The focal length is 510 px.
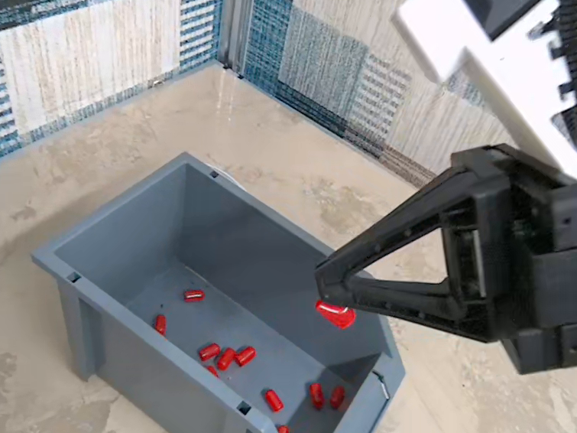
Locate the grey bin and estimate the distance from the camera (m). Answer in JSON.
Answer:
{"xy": [144, 382], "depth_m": 0.360}

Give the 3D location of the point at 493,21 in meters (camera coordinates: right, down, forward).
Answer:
(0.074, -0.065, 0.188)

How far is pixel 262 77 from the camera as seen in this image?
2.757ft

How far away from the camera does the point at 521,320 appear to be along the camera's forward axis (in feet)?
0.634

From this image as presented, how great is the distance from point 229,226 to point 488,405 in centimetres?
28.8

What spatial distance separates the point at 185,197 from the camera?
1.534 ft

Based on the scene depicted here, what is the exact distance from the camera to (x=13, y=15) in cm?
53.7

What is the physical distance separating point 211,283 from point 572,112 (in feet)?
1.216

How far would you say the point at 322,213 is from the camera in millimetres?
612

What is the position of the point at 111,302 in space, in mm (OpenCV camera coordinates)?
(-111, 52, 328)

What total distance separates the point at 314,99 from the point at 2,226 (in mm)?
463

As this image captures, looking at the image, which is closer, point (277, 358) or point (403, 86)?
point (277, 358)

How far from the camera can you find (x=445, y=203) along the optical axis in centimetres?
20.7

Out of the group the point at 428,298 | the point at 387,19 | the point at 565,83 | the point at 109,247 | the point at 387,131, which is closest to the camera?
the point at 565,83

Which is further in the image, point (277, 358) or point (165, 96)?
point (165, 96)

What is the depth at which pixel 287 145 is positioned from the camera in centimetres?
68.5

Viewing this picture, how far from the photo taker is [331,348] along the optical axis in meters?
0.447

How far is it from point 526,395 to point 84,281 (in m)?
0.412
